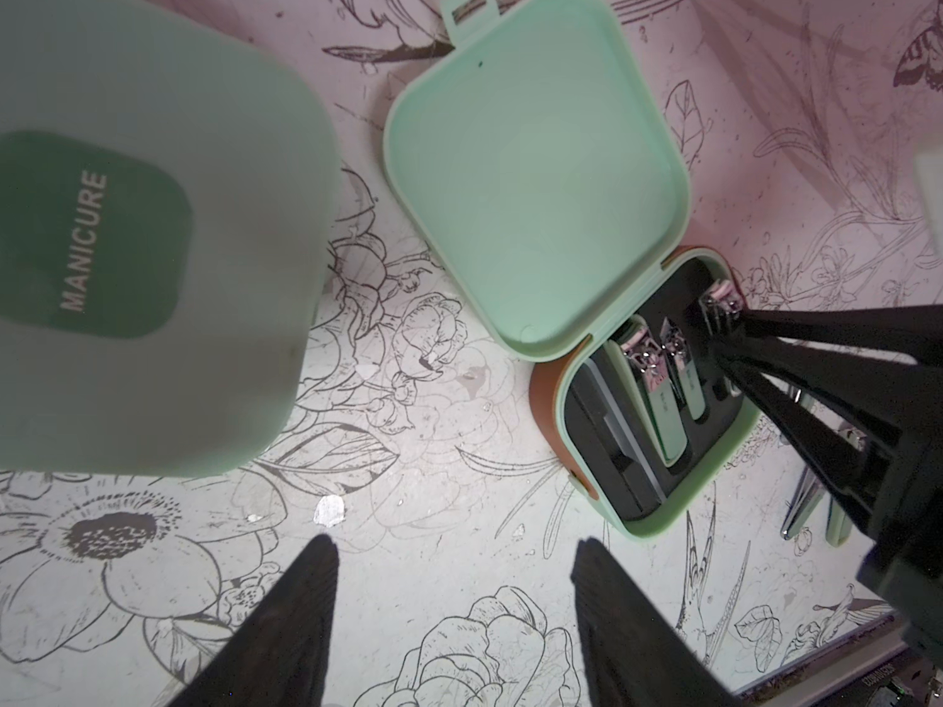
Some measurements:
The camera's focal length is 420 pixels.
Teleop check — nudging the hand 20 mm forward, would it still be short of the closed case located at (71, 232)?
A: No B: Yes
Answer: B
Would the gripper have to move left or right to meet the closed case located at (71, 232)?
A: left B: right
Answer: A
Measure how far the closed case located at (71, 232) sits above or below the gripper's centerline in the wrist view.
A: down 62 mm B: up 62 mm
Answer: B
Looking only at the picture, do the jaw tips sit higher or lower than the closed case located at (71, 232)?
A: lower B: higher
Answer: A
